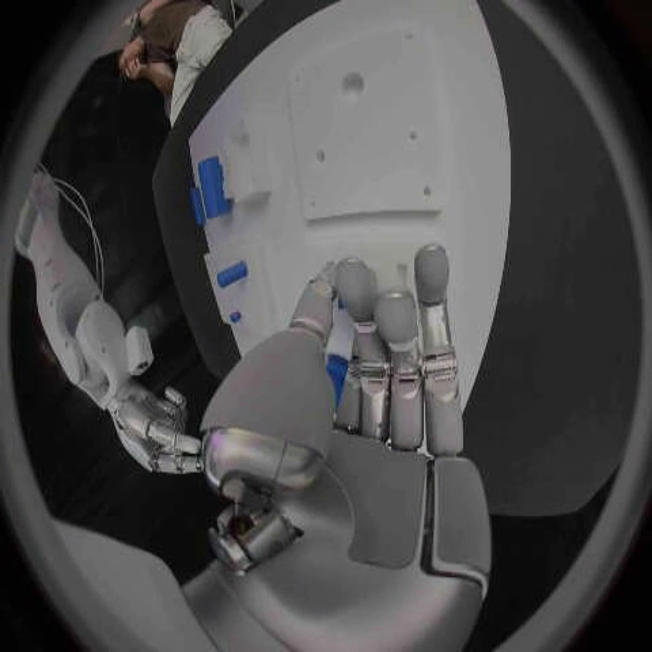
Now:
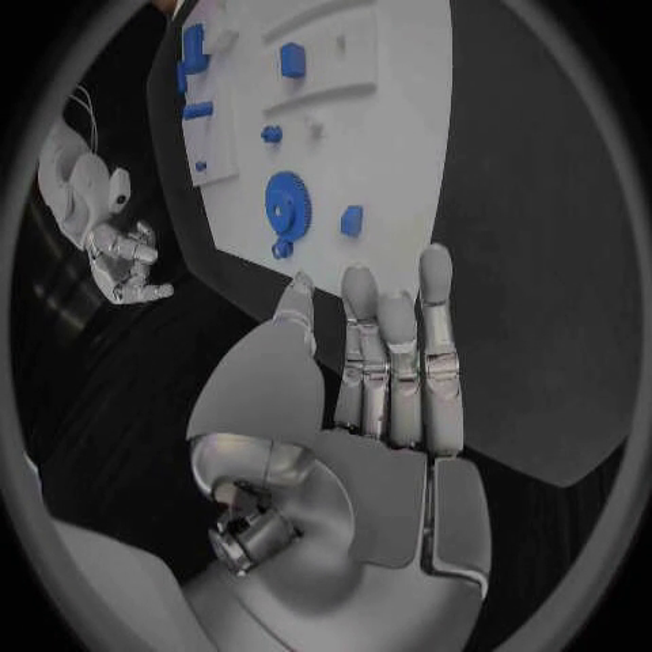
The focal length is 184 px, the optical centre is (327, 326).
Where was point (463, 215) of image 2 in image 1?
[487, 397]
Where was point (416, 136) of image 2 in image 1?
[459, 353]
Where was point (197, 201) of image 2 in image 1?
[225, 329]
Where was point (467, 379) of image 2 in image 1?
[486, 477]
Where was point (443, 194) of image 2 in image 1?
[473, 387]
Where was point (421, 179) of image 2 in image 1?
[459, 381]
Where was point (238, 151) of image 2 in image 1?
[279, 316]
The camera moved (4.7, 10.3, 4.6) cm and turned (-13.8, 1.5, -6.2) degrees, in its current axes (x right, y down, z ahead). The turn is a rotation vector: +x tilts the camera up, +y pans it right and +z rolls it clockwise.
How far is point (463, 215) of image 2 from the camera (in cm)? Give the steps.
Same point in image 1: (487, 397)
Lens distortion: too large to triangulate
Estimated depth ≈ 10.3 cm
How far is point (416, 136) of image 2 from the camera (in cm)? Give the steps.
Same point in image 1: (459, 353)
Lens distortion: too large to triangulate
Estimated depth ≈ 9.2 cm
